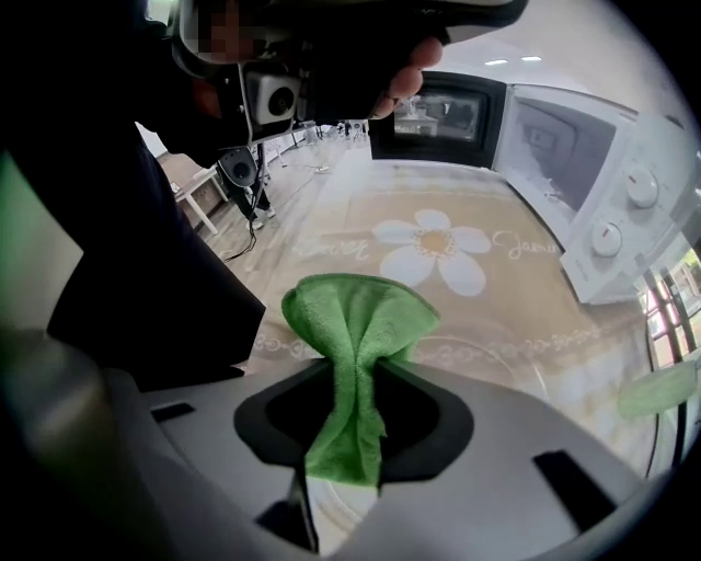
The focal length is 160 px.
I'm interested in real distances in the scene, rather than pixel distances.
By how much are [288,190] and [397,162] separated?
93.16 inches

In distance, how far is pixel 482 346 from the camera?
134 mm

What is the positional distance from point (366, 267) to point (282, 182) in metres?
3.106

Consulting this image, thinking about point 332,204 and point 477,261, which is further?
point 332,204

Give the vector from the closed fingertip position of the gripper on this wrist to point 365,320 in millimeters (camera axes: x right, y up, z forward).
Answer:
(15, 25, 4)

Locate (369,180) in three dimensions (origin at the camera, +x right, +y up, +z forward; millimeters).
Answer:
(40, 240, 368)

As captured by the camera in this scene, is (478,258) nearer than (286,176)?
Yes

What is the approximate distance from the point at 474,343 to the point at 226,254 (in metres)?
2.159

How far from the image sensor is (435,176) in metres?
0.345

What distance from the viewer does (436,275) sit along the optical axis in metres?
0.192

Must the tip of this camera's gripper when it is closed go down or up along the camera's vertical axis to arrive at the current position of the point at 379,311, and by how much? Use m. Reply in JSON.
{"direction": "up", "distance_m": 0.030}

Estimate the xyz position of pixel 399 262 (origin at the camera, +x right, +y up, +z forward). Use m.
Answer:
(0.060, 0.021, 0.212)

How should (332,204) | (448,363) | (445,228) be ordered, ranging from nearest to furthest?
(448,363) → (445,228) → (332,204)

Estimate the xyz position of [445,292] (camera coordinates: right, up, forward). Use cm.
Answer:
(10.7, -1.6, 17.7)

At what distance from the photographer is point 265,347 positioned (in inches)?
6.72

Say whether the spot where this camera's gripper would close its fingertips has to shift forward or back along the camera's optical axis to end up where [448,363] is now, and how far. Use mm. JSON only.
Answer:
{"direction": "forward", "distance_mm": 27}

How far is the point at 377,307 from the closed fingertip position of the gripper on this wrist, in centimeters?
4.1

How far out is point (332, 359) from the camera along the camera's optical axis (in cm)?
10.0

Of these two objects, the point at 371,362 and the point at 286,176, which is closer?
the point at 371,362

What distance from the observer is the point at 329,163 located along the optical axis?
2652mm

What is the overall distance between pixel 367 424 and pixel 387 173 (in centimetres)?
47.6

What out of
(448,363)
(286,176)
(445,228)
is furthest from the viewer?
(286,176)

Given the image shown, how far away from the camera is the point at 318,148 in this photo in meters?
3.545

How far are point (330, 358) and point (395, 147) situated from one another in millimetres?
519

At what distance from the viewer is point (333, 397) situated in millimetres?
94

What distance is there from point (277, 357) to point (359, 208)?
0.275 meters

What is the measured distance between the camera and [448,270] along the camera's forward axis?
193 millimetres
